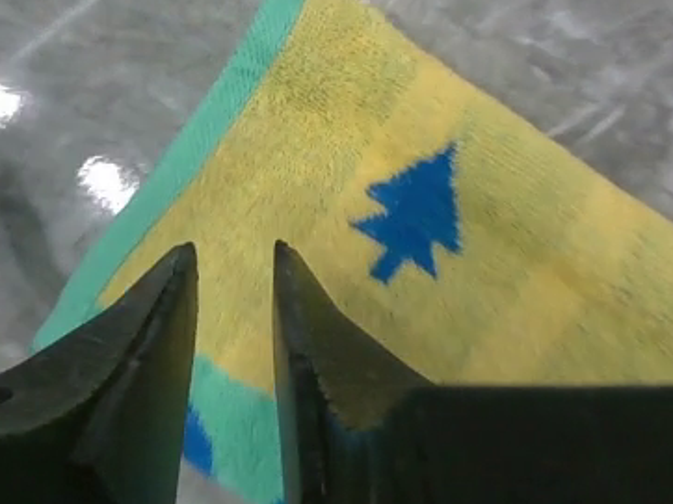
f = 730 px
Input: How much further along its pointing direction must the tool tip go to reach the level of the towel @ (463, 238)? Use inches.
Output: It's 1.1 in.
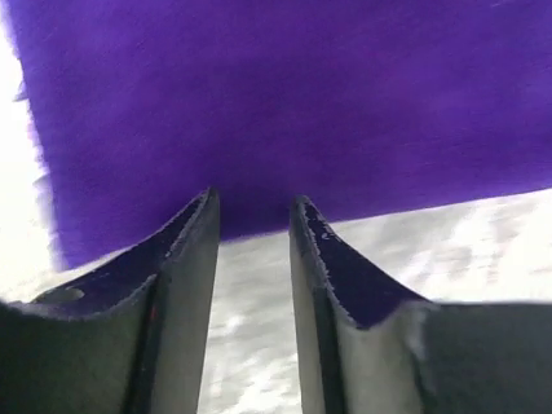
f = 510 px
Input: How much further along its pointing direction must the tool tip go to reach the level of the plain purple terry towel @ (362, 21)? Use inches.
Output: It's 1.6 in.
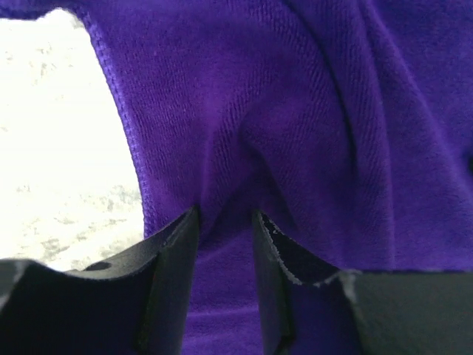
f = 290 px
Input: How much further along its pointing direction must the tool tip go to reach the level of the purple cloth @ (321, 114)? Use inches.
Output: It's 1.0 in.
